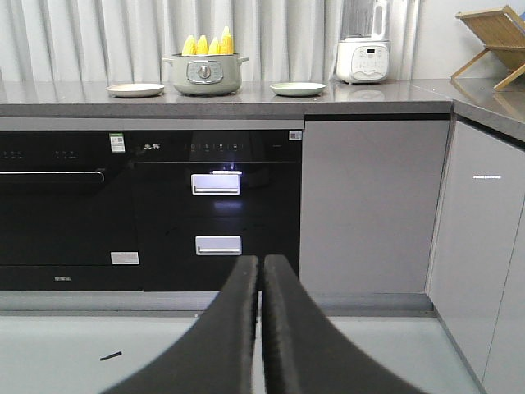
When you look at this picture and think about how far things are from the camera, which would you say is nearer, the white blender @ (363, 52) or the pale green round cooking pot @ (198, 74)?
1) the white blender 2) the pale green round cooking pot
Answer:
2) the pale green round cooking pot
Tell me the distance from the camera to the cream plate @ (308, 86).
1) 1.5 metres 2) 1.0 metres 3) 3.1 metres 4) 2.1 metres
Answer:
1) 1.5 metres
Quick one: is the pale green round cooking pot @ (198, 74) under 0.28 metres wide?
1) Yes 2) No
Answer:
1) Yes
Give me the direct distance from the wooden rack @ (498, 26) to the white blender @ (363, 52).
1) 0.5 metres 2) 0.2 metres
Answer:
1) 0.5 metres
